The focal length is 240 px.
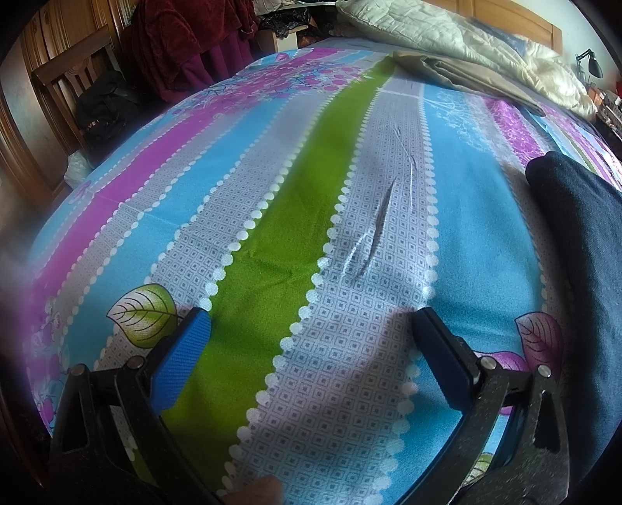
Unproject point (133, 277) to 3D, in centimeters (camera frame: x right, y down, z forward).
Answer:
(-10.1, 1.7, 11.0)

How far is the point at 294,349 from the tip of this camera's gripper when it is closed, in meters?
0.044

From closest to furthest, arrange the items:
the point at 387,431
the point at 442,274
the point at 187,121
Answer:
the point at 387,431
the point at 442,274
the point at 187,121

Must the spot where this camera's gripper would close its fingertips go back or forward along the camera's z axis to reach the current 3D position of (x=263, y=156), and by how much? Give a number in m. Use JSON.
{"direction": "forward", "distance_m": 0.032}

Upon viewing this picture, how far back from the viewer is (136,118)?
0.618m

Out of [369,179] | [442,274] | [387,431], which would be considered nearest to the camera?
[387,431]

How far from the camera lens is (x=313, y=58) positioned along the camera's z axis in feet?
1.340

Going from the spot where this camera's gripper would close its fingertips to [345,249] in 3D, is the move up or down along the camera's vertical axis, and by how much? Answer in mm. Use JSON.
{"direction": "up", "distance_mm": 34}

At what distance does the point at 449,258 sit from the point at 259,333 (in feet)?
0.312

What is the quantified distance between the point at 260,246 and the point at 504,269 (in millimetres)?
132

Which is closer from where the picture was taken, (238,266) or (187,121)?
(238,266)

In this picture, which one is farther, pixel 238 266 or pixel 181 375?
pixel 238 266

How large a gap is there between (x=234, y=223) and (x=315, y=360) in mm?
83

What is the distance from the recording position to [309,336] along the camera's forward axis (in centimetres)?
9.0

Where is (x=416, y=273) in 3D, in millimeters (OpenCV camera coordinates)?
(50, 11, 100)

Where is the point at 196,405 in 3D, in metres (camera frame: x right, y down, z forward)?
(-0.045, 0.063, 0.073)

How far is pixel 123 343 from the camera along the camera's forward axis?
0.085m

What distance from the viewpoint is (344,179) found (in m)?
0.140

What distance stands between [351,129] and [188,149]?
148 mm

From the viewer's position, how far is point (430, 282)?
98 millimetres

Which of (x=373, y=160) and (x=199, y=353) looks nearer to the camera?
(x=199, y=353)

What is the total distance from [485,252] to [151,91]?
961mm

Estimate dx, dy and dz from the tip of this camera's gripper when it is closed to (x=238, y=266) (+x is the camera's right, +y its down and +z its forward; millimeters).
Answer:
(-33, -26, -20)

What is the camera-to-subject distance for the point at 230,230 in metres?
0.124

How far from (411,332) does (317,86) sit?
0.297m

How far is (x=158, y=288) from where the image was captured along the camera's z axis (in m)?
0.105

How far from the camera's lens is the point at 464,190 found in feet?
0.420
